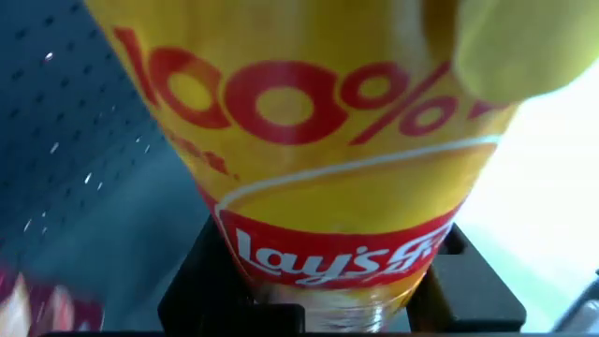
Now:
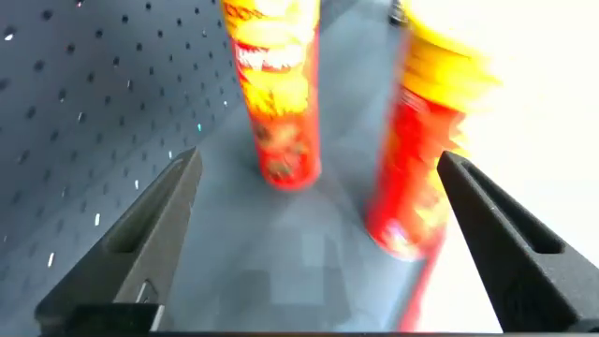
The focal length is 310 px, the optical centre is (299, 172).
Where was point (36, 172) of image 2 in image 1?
[107, 106]
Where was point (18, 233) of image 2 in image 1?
[94, 152]
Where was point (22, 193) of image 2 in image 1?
[98, 121]
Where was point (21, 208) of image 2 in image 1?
[96, 133]
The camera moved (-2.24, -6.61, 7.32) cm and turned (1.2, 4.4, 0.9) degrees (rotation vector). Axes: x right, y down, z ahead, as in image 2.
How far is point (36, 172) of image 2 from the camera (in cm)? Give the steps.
Same point in image 1: (107, 106)
Lens distortion: small
Corrected for the turn = (107, 106) rotated by (-1.2, -4.4, -0.9) degrees = (72, 113)
Parallax in y = 113 - 172 = -59 px
Pixels from centre = 113 - 172 = -59 px
Depth = (focal length * move down - pixels from centre * move ahead) / parallax = (310 * (-6.61) - (-59) * 7.32) / (-59) = (-2049.1 - (-431.88)) / (-59) = -1617.22 / (-59) = 27.4 cm
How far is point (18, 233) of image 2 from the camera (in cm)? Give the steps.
Same point in image 1: (94, 152)
Lens distortion: small
Corrected for the turn = (94, 152) rotated by (-1.2, -4.4, -0.9) degrees = (58, 161)
Parallax in y = 161 - 233 = -72 px
Pixels from centre = 161 - 172 = -11 px
Depth = (focal length * move down - pixels from centre * move ahead) / parallax = (310 * (-6.61) - (-11) * 7.32) / (-72) = (-2049.1 - (-80.52)) / (-72) = -1968.58 / (-72) = 27.3 cm
